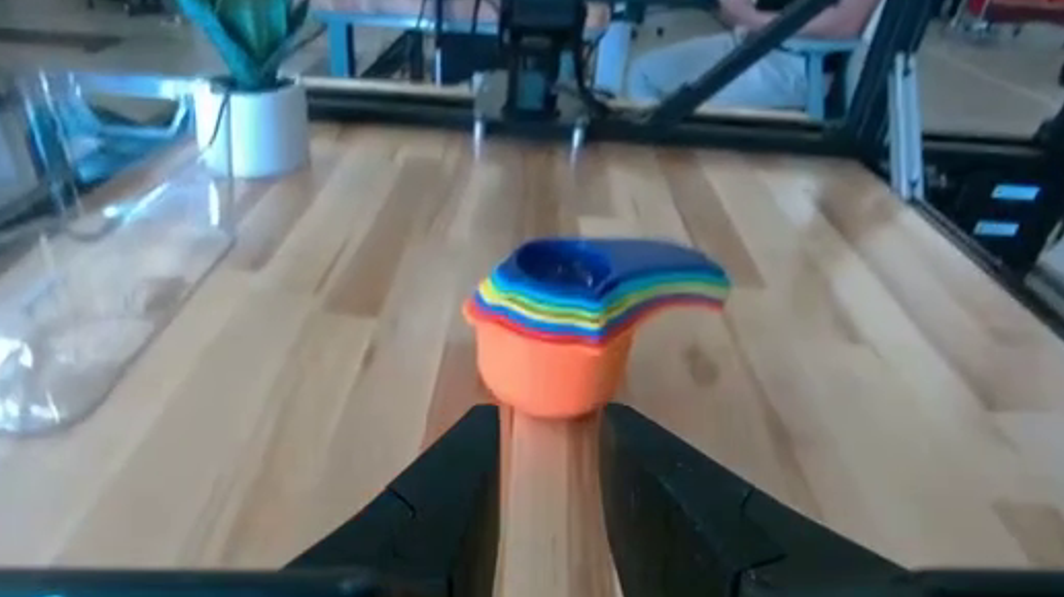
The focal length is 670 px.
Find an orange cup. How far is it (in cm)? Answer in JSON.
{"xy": [548, 377], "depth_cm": 32.1}
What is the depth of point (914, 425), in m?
0.36
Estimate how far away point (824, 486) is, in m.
0.32
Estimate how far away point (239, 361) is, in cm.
37.5
